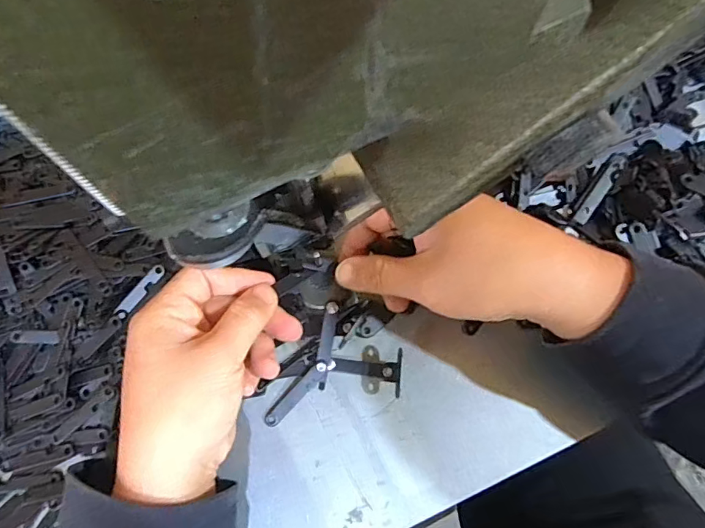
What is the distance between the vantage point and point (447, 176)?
0.15 metres

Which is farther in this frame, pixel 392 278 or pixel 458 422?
pixel 458 422

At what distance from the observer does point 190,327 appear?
245mm

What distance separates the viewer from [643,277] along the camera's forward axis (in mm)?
229

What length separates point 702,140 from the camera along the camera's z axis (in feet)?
1.15

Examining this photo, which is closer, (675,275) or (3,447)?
(675,275)

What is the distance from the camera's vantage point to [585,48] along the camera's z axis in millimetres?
120

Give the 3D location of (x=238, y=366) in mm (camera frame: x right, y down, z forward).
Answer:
(-56, 50, 233)

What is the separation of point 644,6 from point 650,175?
25.6cm

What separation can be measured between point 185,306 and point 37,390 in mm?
134

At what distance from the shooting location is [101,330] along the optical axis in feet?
0.97

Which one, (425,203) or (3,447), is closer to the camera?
(425,203)

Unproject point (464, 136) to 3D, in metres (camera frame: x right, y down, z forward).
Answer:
(0.033, -0.038, 0.147)

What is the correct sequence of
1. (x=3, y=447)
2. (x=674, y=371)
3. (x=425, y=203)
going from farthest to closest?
(x=3, y=447) > (x=674, y=371) > (x=425, y=203)

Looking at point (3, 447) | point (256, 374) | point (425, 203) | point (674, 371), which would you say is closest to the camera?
point (425, 203)

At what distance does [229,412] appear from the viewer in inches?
9.01

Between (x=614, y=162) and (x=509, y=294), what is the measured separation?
0.17m

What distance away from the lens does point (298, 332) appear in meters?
0.27

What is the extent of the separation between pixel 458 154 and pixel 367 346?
0.19 metres

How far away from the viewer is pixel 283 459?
11.47 inches

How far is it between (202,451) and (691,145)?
0.36 m

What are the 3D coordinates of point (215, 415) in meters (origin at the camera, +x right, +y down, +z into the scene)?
(-0.065, 0.071, 0.222)

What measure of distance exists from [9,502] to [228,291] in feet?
0.63
